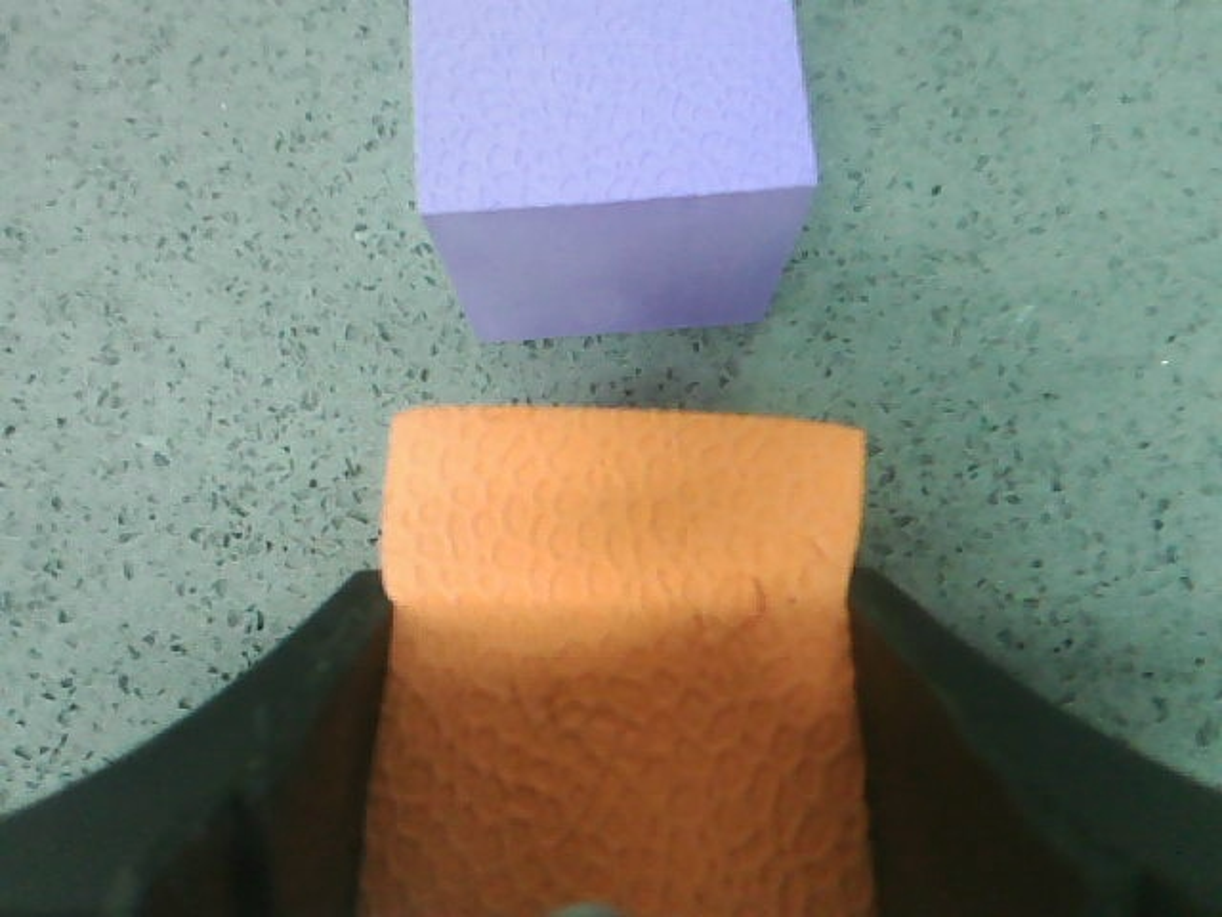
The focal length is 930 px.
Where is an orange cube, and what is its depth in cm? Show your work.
Position in the image: (621, 574)
Opposite edges: (390, 661), (852, 661)
Span in pixels = 852 - 390 = 462 px
Real span ≈ 5.1 cm
Depth = focal length × real span / span in pixels = 930 × 5.1 / 462 = 10.3 cm
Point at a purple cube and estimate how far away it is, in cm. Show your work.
Position in the image: (600, 163)
Opposite edges: (417, 172), (816, 158)
Span in pixels = √((816 - 417)² + (172 - 158)²) = 399 px
Real span ≈ 6.0 cm
Depth = focal length × real span / span in pixels = 930 × 6.0 / 399 = 14.0 cm
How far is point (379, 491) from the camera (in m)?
0.19
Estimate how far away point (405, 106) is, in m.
0.21
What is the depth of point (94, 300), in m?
0.20
